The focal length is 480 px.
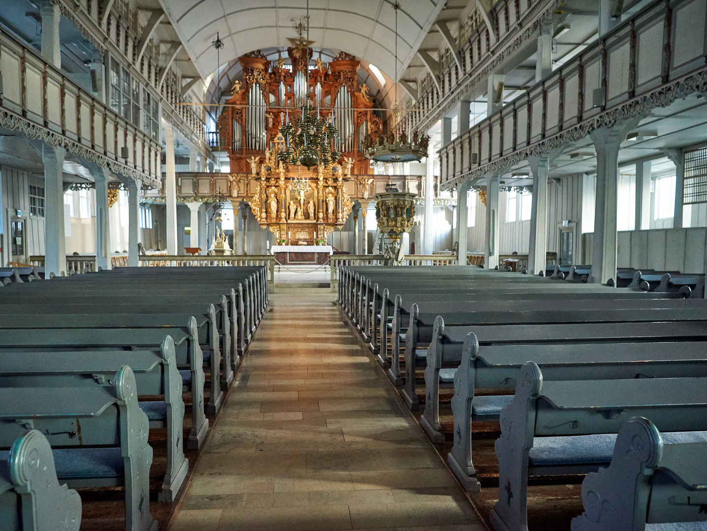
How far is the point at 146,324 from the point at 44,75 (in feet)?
22.5

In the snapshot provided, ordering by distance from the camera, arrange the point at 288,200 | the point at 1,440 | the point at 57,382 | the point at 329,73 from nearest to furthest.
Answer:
the point at 1,440
the point at 57,382
the point at 288,200
the point at 329,73

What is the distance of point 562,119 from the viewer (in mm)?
8587

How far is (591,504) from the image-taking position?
4.79ft

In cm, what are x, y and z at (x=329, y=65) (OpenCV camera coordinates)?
(-121, -987, 2360)

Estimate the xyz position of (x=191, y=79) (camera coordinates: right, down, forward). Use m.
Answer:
(-6.60, -7.53, 19.28)

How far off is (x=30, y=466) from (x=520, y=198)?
1979 cm

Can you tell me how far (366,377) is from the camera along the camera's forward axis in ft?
15.7

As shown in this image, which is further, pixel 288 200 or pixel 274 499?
pixel 288 200

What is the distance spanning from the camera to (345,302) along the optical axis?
9.11 meters

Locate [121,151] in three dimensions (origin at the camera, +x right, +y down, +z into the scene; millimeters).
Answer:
(-5627, -2769, 11460)

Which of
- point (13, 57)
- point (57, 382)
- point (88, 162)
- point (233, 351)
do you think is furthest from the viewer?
point (88, 162)

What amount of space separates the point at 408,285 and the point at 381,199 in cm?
605

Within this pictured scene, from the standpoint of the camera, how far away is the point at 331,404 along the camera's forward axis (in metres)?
3.98

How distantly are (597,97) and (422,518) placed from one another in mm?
7096

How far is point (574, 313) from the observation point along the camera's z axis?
385 cm

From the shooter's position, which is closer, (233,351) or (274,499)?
(274,499)

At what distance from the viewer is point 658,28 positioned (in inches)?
246

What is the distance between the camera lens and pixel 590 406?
5.67 ft

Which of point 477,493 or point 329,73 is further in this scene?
point 329,73

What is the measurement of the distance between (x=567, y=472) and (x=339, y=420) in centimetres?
188

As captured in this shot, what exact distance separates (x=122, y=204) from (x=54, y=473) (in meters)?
22.5

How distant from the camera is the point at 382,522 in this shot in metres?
2.30
